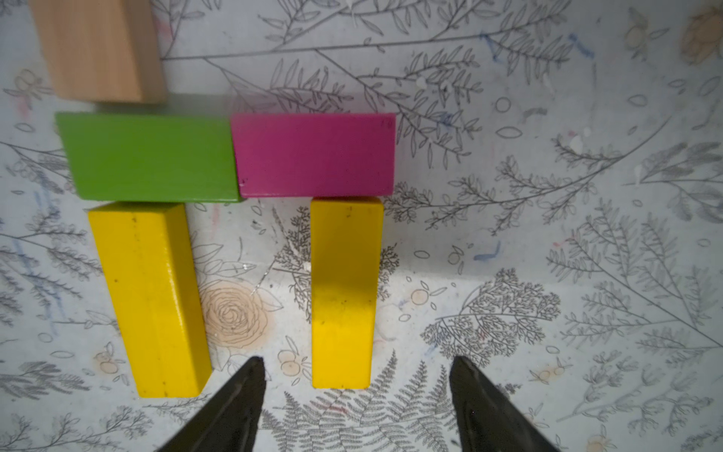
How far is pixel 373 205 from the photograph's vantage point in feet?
0.336

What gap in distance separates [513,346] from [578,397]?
2.50 inches

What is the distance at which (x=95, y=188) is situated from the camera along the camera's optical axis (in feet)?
0.317

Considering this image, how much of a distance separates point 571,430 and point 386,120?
0.726 feet

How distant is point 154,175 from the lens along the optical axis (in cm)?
9.6

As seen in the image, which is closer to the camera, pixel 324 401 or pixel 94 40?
pixel 94 40

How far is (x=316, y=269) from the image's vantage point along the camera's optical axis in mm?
110

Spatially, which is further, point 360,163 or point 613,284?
point 613,284

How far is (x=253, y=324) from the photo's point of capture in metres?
0.134

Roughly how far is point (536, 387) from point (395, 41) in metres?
0.193

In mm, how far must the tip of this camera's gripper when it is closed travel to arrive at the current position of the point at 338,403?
76

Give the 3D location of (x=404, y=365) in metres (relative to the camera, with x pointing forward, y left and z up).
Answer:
(0.146, -0.027, -0.075)

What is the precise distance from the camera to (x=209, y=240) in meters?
0.120

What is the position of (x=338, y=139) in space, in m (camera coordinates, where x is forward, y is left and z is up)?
(0.095, 0.007, 0.030)

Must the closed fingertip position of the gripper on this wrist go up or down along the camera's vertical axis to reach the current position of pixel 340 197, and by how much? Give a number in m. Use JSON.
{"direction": "up", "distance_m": 0.062}

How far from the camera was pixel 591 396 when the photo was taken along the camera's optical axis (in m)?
0.159

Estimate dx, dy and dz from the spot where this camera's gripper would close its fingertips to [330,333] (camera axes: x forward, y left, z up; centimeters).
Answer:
(2.4, 1.4, 0.4)

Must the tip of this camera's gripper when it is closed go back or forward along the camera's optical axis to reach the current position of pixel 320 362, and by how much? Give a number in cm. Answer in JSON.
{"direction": "forward", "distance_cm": 2.9}

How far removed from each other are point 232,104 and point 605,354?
0.768 ft

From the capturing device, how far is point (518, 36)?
0.100 metres

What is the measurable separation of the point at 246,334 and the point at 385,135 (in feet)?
0.385

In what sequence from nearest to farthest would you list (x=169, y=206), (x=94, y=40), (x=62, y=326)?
1. (x=94, y=40)
2. (x=169, y=206)
3. (x=62, y=326)

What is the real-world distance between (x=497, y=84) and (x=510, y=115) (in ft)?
0.043

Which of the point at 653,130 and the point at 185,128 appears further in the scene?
the point at 653,130

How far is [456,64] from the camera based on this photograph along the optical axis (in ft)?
0.335

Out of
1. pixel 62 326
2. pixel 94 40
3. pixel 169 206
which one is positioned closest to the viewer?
pixel 94 40

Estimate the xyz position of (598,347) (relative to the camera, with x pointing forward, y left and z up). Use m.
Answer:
(0.147, -0.140, -0.066)
